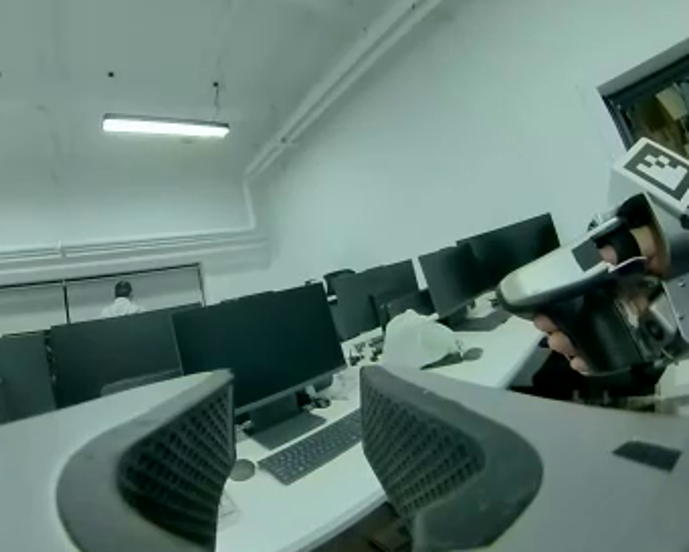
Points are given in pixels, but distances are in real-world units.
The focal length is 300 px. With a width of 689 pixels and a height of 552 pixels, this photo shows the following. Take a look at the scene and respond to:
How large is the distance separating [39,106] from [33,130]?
38.4 cm

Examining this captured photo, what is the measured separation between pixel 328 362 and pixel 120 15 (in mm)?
2689

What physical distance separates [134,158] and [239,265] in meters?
1.963

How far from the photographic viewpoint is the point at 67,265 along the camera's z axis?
2.426m

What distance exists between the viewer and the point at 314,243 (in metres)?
3.452

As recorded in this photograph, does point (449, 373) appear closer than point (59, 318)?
Yes

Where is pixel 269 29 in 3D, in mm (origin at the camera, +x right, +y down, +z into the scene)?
(-587, -2111, 2035)

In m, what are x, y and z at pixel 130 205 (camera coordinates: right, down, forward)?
(-2.432, -0.745, 2.882)

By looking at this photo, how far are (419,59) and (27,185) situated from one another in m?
4.120

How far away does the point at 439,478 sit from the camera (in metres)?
0.083

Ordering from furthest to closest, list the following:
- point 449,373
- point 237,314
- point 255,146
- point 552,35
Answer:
point 255,146
point 552,35
point 449,373
point 237,314

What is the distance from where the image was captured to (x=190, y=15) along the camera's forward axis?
1.613 metres

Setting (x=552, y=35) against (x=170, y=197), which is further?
(x=170, y=197)

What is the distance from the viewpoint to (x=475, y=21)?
5.544ft

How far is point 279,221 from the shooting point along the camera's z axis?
12.758 ft

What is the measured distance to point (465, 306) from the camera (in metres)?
1.835

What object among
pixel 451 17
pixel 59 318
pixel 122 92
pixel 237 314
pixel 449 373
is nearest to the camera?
pixel 237 314

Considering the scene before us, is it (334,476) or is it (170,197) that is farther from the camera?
(170,197)

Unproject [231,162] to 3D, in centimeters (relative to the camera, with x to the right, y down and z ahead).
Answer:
(-153.2, -153.2, 376.0)

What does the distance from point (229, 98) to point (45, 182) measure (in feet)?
7.572

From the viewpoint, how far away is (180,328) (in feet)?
2.469

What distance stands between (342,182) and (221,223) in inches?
66.51

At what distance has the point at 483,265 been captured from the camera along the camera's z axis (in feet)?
5.968
